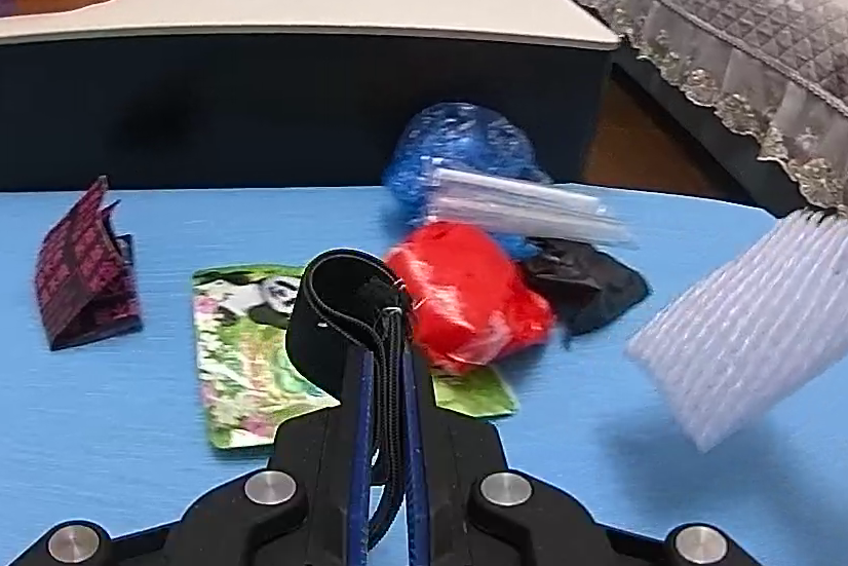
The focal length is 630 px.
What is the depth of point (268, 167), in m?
0.35
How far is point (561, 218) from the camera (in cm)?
29.5
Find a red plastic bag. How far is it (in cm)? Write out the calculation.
Pixel: (477, 313)
Endpoints: (408, 236), (508, 354)
Span in pixels = √((508 - 408)² + (354 - 236)²) = 155 px
Real span ≈ 6.4 cm
Distance from the camera = focal length × real span / span in pixels = 630 × 6.4 / 155 = 26.0 cm
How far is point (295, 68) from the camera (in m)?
0.32
